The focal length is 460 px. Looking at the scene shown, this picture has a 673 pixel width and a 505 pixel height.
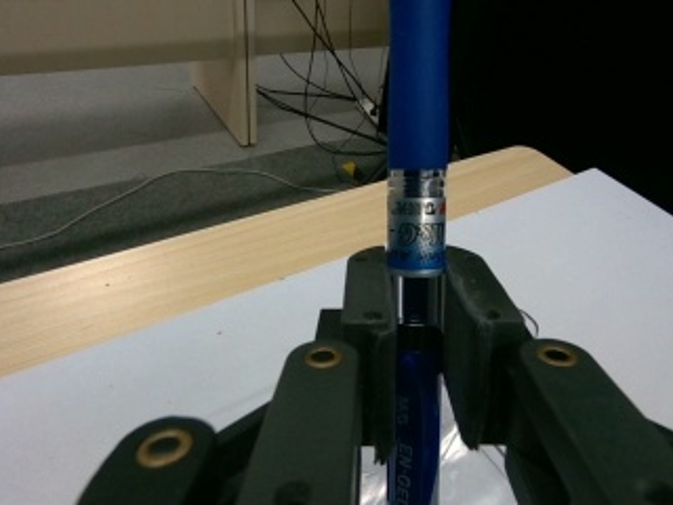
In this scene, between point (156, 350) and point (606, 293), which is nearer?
point (156, 350)

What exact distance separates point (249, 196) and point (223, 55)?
1.502 feet

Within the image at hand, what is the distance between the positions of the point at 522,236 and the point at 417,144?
34.6 cm

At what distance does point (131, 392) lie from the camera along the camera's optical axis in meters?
0.26

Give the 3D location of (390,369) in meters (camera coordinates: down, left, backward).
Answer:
(0.019, -0.009, -0.075)

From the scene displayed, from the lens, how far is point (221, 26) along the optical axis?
4.677 ft

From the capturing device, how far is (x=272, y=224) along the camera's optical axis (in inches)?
16.37

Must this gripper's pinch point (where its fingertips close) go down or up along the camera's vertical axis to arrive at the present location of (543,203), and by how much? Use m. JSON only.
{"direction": "up", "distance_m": 0.057}

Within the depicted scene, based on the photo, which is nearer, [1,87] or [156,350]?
[156,350]

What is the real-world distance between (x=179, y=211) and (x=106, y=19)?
1.796ft

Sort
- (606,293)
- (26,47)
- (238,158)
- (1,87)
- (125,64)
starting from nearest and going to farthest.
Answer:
(606,293)
(26,47)
(125,64)
(238,158)
(1,87)

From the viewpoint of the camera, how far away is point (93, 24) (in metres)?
1.27

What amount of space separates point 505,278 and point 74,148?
168.4 cm

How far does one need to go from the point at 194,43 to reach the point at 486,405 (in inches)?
61.87

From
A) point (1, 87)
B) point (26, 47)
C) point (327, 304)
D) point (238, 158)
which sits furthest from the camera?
point (1, 87)

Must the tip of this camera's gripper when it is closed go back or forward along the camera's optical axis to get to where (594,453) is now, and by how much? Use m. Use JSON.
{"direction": "back", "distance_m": 0.063}

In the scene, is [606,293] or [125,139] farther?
[125,139]

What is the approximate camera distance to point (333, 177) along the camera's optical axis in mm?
1656

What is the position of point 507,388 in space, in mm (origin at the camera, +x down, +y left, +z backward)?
(23, -29, -74)

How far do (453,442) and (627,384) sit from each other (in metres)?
0.14

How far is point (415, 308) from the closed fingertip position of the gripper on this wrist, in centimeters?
1.9

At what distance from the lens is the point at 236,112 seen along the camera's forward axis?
5.539 ft

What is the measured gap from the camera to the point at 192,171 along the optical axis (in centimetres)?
160.9

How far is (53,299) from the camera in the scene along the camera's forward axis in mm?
332

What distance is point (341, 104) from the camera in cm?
207.0

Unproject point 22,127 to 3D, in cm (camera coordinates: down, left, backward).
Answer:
(-44.3, 110.6, -170.1)

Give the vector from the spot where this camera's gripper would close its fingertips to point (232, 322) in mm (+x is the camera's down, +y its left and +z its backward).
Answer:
(39, 86, -193)
